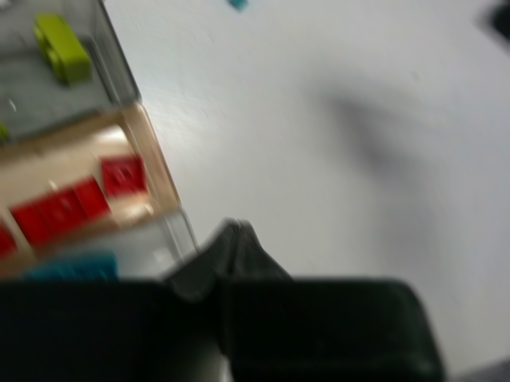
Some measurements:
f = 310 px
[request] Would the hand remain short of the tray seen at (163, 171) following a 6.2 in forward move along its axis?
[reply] No
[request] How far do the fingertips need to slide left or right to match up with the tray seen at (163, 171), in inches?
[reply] Left by 2 in
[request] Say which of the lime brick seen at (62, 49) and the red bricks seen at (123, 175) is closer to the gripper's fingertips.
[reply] The red bricks
